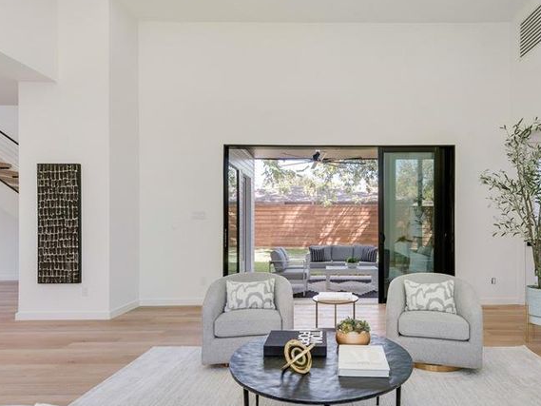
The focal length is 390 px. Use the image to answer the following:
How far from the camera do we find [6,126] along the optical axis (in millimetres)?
9256

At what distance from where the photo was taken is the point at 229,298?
3428 millimetres

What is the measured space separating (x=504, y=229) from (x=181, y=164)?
188 inches

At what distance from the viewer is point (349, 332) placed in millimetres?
2437

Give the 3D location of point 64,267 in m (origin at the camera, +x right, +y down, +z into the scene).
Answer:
(-2.48, 0.81, 5.11)

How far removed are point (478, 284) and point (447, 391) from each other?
3.11 meters

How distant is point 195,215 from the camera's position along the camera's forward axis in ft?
19.0

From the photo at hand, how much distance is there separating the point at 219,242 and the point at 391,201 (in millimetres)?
2587

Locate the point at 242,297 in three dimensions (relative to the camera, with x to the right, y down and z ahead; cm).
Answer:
(-22, 83, 341)

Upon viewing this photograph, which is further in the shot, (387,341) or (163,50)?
(163,50)

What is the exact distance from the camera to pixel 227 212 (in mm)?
5805

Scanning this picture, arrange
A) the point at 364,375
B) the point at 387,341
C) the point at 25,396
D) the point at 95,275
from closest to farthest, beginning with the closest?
the point at 364,375 < the point at 387,341 < the point at 25,396 < the point at 95,275

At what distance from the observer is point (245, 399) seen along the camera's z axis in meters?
2.01

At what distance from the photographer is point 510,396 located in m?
2.42

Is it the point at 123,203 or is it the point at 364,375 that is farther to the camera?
the point at 123,203

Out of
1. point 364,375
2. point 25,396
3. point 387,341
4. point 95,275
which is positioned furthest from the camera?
point 95,275

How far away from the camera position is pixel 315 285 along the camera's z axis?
290 inches

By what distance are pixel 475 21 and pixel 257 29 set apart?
3151 millimetres

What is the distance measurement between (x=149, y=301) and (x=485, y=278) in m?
4.86

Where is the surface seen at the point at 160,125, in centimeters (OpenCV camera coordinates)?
(-153, -109, 593)

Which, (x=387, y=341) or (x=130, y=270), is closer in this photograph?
(x=387, y=341)

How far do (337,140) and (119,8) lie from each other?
332 centimetres

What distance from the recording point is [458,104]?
5.36 meters
